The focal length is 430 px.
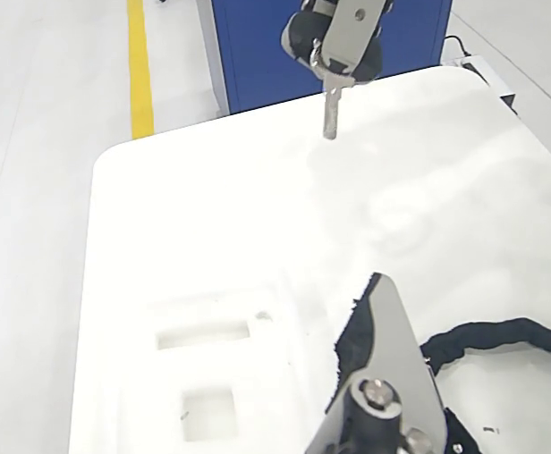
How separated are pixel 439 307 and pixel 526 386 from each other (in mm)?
98

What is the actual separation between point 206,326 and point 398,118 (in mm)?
428

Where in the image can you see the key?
(332,113)

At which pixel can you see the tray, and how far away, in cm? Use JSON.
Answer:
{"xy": [124, 353], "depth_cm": 42.9}

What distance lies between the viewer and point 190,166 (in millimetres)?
663

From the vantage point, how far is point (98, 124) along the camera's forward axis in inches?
69.22

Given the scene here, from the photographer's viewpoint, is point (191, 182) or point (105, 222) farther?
point (191, 182)

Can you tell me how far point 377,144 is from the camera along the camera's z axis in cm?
65.9

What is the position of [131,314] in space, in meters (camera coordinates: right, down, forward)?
(-0.159, 0.099, 0.464)

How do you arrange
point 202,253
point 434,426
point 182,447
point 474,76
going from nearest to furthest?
1. point 434,426
2. point 182,447
3. point 202,253
4. point 474,76

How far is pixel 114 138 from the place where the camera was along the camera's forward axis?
1.68 meters

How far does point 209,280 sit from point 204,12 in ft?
3.68

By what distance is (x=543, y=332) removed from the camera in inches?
17.59

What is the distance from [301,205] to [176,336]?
0.817 feet

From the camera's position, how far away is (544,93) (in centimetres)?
166.5

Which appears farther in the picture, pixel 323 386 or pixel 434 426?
pixel 323 386

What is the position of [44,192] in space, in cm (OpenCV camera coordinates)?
(-87.3, -14.2, 150.7)

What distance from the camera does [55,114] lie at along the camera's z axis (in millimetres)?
1839

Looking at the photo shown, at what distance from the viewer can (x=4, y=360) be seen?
3.493 ft
